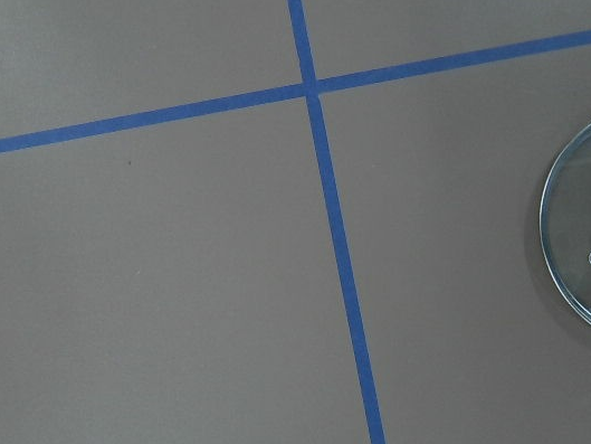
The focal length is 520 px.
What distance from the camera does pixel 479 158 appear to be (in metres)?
0.375

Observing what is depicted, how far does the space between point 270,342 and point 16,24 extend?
11.81 inches

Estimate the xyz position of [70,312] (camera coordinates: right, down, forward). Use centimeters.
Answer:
(-16.2, 6.5, 37.5)

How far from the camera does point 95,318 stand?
374 millimetres

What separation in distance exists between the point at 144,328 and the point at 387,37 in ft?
0.900

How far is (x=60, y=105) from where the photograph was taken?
1.256 ft

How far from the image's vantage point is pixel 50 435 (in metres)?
0.371

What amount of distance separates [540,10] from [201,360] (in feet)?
1.160

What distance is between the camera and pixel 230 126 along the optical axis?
1.245 ft

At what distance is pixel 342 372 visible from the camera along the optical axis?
0.369 metres

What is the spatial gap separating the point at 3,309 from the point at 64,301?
44 mm

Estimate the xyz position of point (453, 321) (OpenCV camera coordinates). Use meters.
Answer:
(0.113, 0.071, 0.369)

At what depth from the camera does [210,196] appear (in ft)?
1.237

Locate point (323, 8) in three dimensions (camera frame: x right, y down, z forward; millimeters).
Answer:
(20, -156, 383)

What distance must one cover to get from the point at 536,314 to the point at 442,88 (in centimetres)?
17.6

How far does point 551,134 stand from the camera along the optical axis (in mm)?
374

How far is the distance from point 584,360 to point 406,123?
0.212 m

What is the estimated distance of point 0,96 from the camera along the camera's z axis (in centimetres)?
38.4
